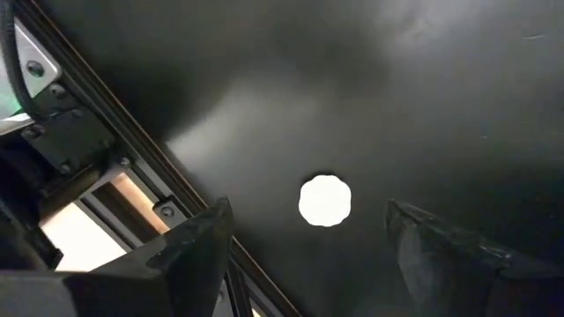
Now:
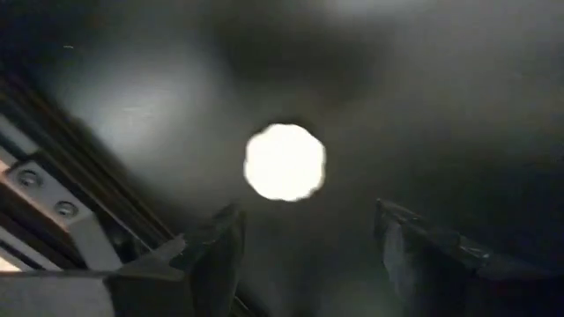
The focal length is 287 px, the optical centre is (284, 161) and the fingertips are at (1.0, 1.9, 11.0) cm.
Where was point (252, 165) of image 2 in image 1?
[304, 204]
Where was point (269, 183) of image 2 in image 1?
[314, 215]
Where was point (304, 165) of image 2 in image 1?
[337, 201]
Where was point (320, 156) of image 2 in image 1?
[348, 196]
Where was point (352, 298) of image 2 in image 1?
[378, 308]
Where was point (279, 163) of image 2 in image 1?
[321, 201]
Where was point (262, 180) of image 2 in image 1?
[309, 213]
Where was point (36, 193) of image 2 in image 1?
[171, 220]
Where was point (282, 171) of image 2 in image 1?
[323, 207]
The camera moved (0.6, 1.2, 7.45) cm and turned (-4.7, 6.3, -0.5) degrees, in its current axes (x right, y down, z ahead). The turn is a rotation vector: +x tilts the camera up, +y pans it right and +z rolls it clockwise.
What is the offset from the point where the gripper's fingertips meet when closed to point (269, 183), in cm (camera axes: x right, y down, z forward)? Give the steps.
In image 1: (314, 215)
Lens distortion: small
With the camera's turn undone = (314, 215) rotated by (4.7, -6.3, 0.5) degrees = (282, 191)
Shift in x = 282 - 269 = 13 px
Pixels from centre = 282 - 284 = -2 px
Depth = (focal length * move right - pixels from centre * move ahead) / shift = (287 * 0.6 - (-2) * 7.45) / 13 = (172.2 - (-14.9)) / 13 = 187.1 / 13 = 14.4 cm
Right of the camera = (x - centre x) * depth / focal length = (269 - 284) * 14.4 / 287 = -0.8 cm
Down from the camera = (y - centre y) * depth / focal length = (183 - 161) * 14.4 / 287 = 1.1 cm
From the fingertips = (right, down, depth) - fingertips = (-0.8, 1.1, 14.4) - (1.0, 1.9, 11.0) = (-1.8, -0.8, 3.4) cm
Between the fingers? no
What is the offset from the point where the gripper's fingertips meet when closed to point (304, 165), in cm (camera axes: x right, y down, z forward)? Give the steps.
In image 1: (337, 201)
Lens distortion: small, but the parallax is too slight for a reliable depth
Estimated depth ≈ 14.8 cm
Right of the camera = (x - centre x) * depth / focal length = (304 - 284) * 14.8 / 287 = 1.0 cm
Down from the camera = (y - centre y) * depth / focal length = (165 - 161) * 14.8 / 287 = 0.2 cm
From the fingertips = (right, down, depth) - fingertips = (1.0, 0.2, 14.8) - (1.0, 1.9, 11.0) = (0.0, -1.7, 3.8) cm
Between the fingers? no
